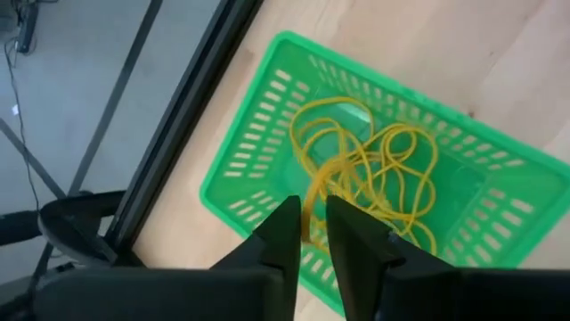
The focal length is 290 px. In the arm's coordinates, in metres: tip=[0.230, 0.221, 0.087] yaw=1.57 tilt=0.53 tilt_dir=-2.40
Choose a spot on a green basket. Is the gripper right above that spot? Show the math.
Green basket: at (500, 181)
Spot straight below the gripper: (353, 195)
Offset right in the image ≈ 0.081 m
Offset up in the image ≈ 0.011 m
Image right, in the arm's axes = (cos(yaw), sin(yaw)) = (cos(1.57), sin(1.57)) = (0.001, 1.000)
Image up, in the arm's axes = (-sin(yaw), cos(yaw)) = (-1.000, 0.001)
Move = offset right × image right + offset up × image up = 0.081 × (0.001, 1.000) + 0.011 × (-1.000, 0.001) = (-0.011, 0.081) m
Target = tip + move = (0.230, 0.221) + (-0.011, 0.081) = (0.219, 0.302) m
Distance to move = √((-0.011)² + 0.081²) = 0.082 m
Lined up (within 0.02 m)? 0.082 ≥ 0.02, so no
